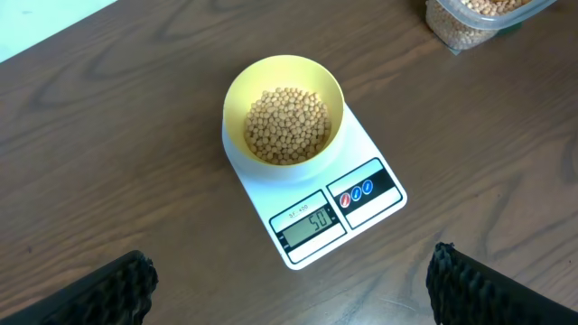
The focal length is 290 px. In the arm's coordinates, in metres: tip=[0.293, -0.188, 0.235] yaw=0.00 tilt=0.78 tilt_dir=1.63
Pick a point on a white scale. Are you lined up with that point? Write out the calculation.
White scale: at (316, 211)
Going straight down, the gripper lands at: (303, 262)
Error right in the picture ≈ 0.015 m
Error up in the picture ≈ 0.053 m
Picture right, in the arm's axes = (cos(yaw), sin(yaw)) = (cos(0.00), sin(0.00)) = (1.000, 0.000)
Picture up, in the arm's axes = (-sin(yaw), cos(yaw)) = (0.000, 1.000)
Move = error right × picture right + error up × picture up = 0.015 × (1.000, 0.000) + 0.053 × (0.000, 1.000) = (0.015, 0.053) m
New position = tip + move = (0.293, -0.188) + (0.015, 0.053) = (0.308, -0.135) m
Distance to move = √(0.015² + 0.053²) = 0.055 m
Lined up (within 0.02 m)? 0.055 ≥ 0.02, so no
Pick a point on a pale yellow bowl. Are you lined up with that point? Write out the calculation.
Pale yellow bowl: at (282, 71)
Going straight down, the gripper lands at: (303, 262)
Error right in the picture ≈ -0.021 m
Error up in the picture ≈ 0.196 m
Picture right, in the arm's axes = (cos(yaw), sin(yaw)) = (cos(0.00), sin(0.00)) = (1.000, 0.000)
Picture up, in the arm's axes = (-sin(yaw), cos(yaw)) = (0.000, 1.000)
Move = error right × picture right + error up × picture up = -0.021 × (1.000, 0.000) + 0.196 × (0.000, 1.000) = (-0.021, 0.196) m
New position = tip + move = (0.293, -0.188) + (-0.021, 0.196) = (0.272, 0.008) m
Distance to move = √((-0.021)² + 0.196²) = 0.197 m
Lined up (within 0.02 m)? 0.197 ≥ 0.02, so no
